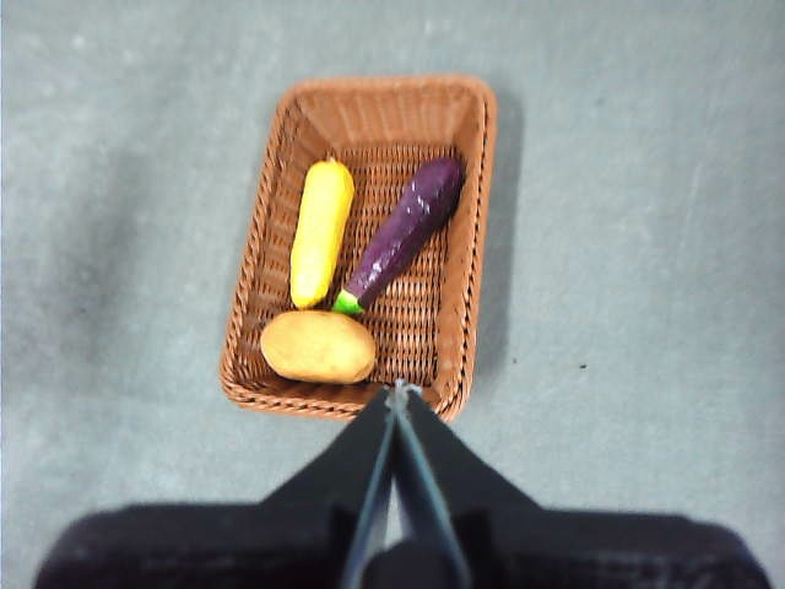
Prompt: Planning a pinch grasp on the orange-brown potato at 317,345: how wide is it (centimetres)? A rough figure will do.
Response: Approximately 5 centimetres.

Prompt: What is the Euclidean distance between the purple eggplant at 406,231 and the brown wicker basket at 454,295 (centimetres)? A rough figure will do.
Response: Approximately 7 centimetres.

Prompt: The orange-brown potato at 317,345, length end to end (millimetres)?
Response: It comes to about 88 millimetres.

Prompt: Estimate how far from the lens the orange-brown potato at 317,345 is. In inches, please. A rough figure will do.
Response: Its depth is about 16 inches.

